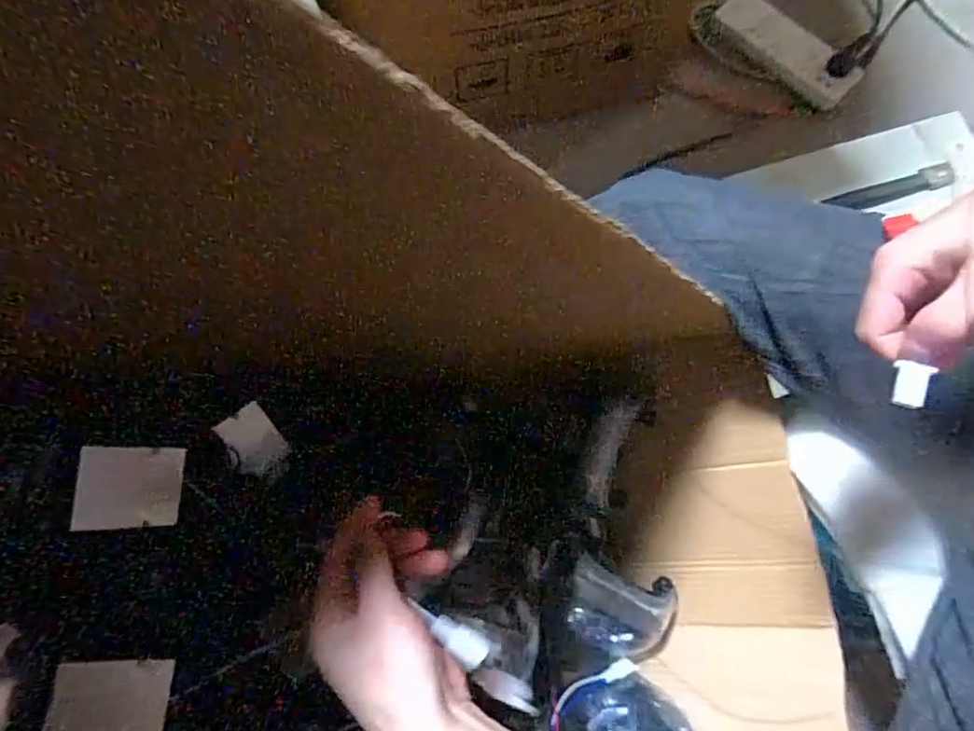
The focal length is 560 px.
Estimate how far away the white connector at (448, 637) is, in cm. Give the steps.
Opposite edges: (409, 599), (476, 670)
Actual size ≈ 4.8 cm
Size in pixels = √((476 - 409)² + (670 - 599)²) = 98 px
Distance from the camera = focal length · actual size / size in pixels = 560 · 4.8 / 98 = 27.4 cm
